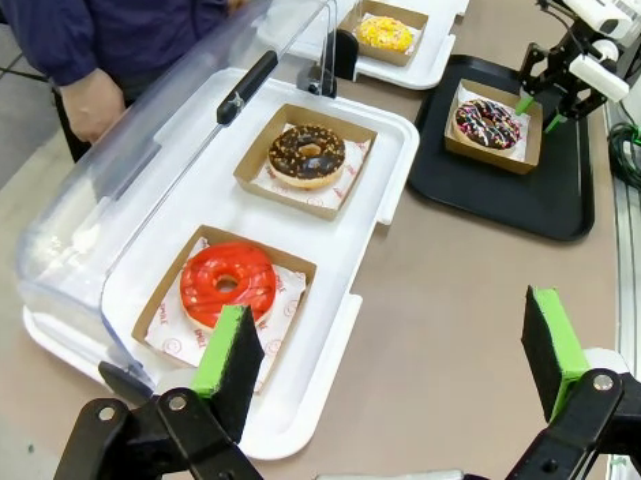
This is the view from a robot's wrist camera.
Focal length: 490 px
Query: To tow the crumb-topped donut seen at column 482, row 122 over to the yellow donut seen at column 385, row 33, which way should the robot drag it, right or left?
(A) left
(B) right
Result: A
Query: After turning the printed photo 180 degrees, which side of the crumb-topped donut seen at column 482, row 122 is the yellow donut seen at column 385, row 33 on, right or left?
(A) right
(B) left
Result: A
Query: Should the camera swing left or right to bring the white display tray seen at column 206, row 197 toward the centre of the view?
(A) left
(B) right
Result: A
Query: If you rotated this photo by 180 degrees, would the crumb-topped donut seen at column 482, row 122 be the higher of the two, compared with the yellow donut seen at column 385, row 33?
(A) no
(B) yes
Result: B
Query: To keep the part of the white display tray seen at column 206, row 197 in the shot while discarding one half, left or right, which half goes?
(A) right
(B) left
Result: A
